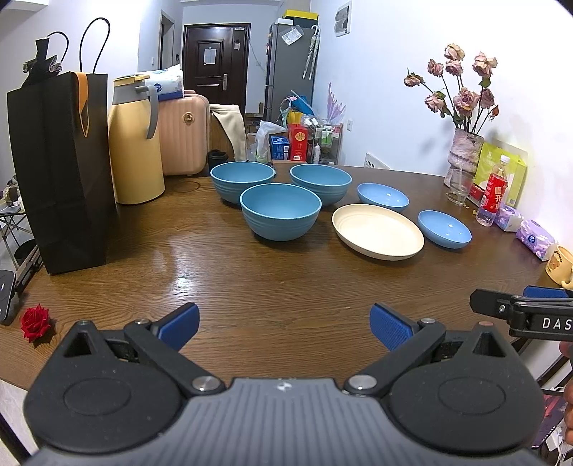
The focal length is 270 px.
Q: Estimate the camera's range to the table @ column 186, row 272.
A: Approximately 40 cm
Q: Okay, the spot at pixel column 423, row 154 versus the spot at pixel column 268, row 152: which one's closer to the camera?
A: The spot at pixel column 423, row 154
Q: Farther one, the spot at pixel column 325, row 161 or the spot at pixel column 179, row 34?
A: The spot at pixel column 179, row 34
Q: Estimate how far from the lens the spot at pixel column 298, row 103 is.
A: Approximately 259 cm
Q: What is the depth value of the spot at pixel column 321, row 84?
A: Approximately 260 cm
Q: Tell me how far it is between the table @ column 186, row 272 and the spot at pixel column 298, row 103.
A: Approximately 268 cm
Q: How much distance lies between the spot at pixel column 423, row 154 and the spot at pixel column 268, row 152, point to point?
A: Approximately 148 cm
Q: Could you work out the distance between the spot at pixel column 477, row 222 and the spot at pixel column 179, row 34?
A: Approximately 486 cm
